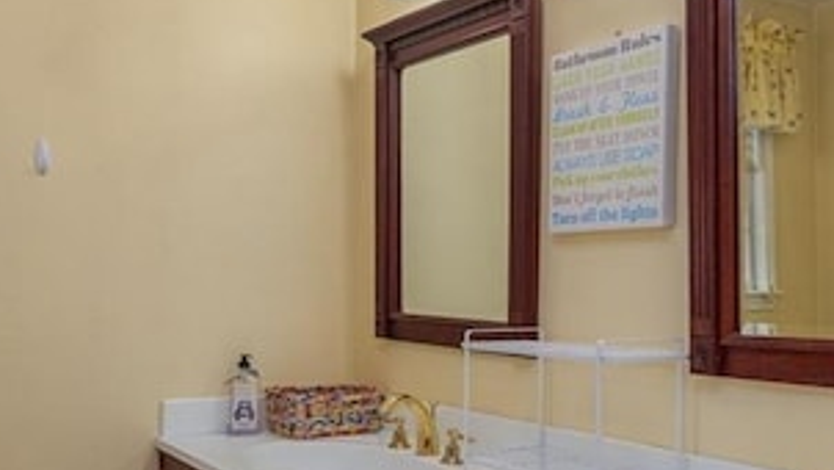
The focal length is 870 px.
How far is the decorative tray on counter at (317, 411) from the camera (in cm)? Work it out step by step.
Edges: (264, 413), (381, 410)
Real span ~ 29.4 cm
Span in the image = sqrt((381 - 264)**2 + (413 - 410)**2) = 117 px
Distance = focal length * real span / span in the image = 870 * 29.4 / 117 = 218.6 cm
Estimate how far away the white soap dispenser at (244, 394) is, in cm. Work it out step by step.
Edges: (247, 353), (244, 434)
Real span ~ 21.0 cm
Span in the image = sqrt((247 - 244)**2 + (434 - 353)**2) = 81 px
Distance = focal length * real span / span in the image = 870 * 21.0 / 81 = 225.6 cm
